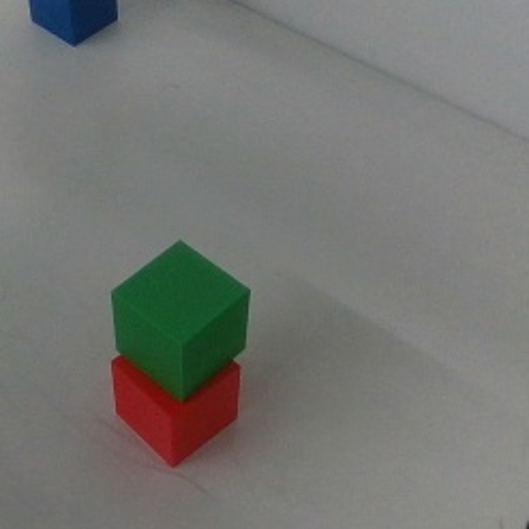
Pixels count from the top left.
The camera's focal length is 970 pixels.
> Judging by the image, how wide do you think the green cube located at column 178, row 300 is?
Approximately 69 mm.
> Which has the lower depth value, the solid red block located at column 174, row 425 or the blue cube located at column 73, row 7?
The solid red block.
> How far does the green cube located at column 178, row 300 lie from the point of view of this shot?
Approximately 472 mm.
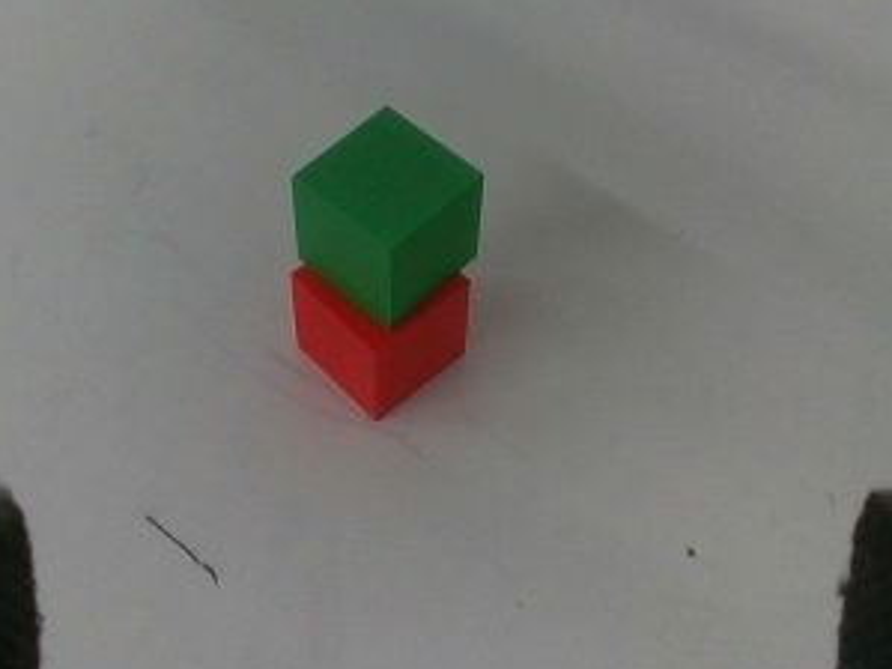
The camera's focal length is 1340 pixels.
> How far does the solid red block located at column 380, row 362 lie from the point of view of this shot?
Approximately 507 mm.
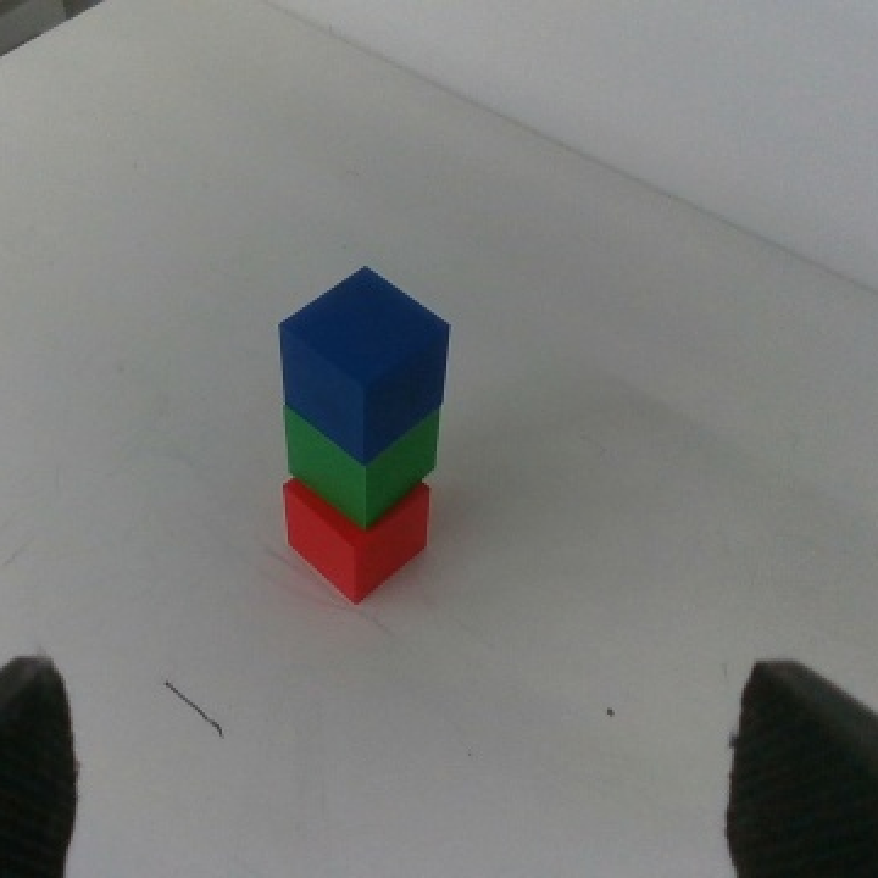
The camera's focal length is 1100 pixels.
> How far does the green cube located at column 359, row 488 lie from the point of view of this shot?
Approximately 477 mm.
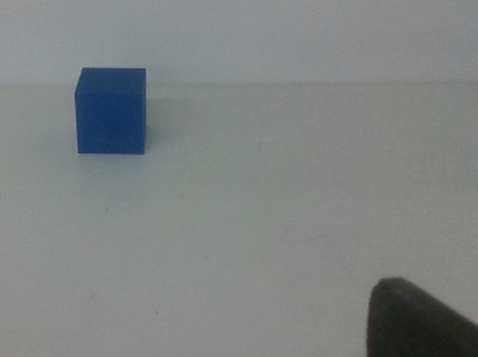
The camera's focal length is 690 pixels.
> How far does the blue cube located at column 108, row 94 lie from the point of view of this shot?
Approximately 505 mm.
